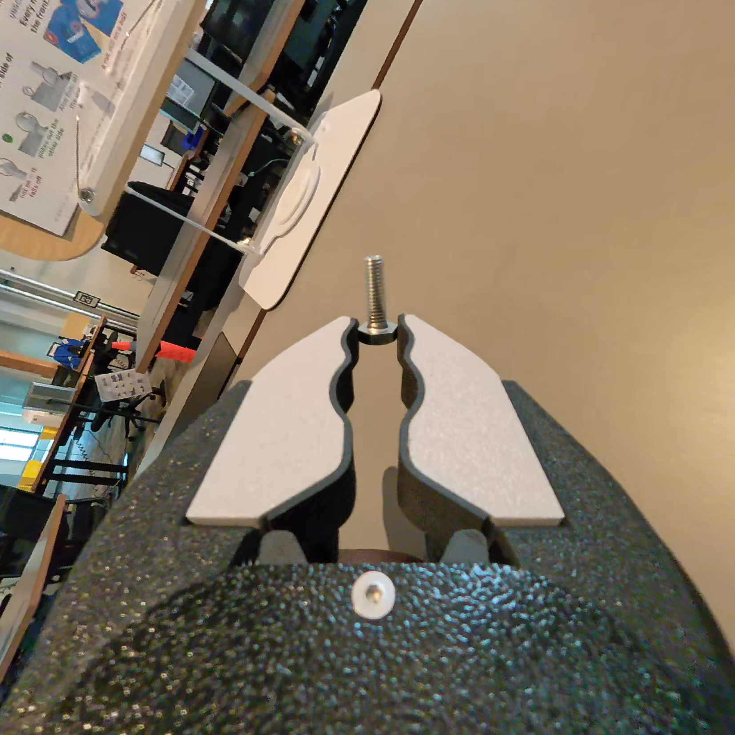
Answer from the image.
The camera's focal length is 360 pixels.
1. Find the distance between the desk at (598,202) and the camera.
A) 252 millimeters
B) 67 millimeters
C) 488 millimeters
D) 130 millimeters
D)
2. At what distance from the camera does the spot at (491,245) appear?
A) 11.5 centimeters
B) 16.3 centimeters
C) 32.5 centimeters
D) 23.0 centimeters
B)
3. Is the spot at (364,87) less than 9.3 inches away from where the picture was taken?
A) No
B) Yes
A)
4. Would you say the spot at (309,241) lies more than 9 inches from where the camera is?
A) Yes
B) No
A)
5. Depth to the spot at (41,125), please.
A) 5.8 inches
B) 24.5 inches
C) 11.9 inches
C)
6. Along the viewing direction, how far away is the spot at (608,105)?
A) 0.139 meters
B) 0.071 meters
A)
